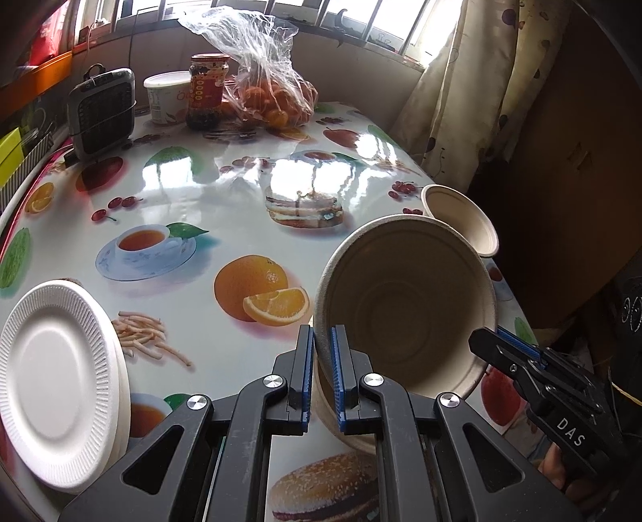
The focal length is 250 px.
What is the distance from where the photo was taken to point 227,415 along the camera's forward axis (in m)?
0.066

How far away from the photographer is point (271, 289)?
0.690 ft

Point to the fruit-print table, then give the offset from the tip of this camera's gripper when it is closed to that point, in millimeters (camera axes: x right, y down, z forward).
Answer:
[224,188], offset (-112, -130, 136)

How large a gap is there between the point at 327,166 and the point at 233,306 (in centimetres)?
26.0

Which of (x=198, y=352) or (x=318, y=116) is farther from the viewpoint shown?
(x=318, y=116)

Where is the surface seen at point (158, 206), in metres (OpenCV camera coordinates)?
(-0.178, -0.069, 0.224)

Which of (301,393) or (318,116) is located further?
(318,116)

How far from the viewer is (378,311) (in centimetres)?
17.8

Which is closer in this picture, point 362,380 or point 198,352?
point 362,380

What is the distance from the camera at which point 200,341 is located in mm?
167

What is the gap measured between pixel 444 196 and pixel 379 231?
0.789 feet

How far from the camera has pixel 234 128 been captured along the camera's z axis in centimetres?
36.4

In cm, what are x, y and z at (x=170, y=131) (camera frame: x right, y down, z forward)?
(-25.7, -23.9, 32.0)

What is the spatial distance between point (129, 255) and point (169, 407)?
0.144 meters

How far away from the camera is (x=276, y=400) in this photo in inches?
2.91

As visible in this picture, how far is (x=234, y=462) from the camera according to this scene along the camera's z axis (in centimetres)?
4.3

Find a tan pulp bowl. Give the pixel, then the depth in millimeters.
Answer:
(405, 309), 182 millimeters

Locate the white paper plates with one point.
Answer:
[56,381]

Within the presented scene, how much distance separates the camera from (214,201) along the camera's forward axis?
0.250 meters

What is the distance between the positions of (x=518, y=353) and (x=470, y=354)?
4.0 centimetres
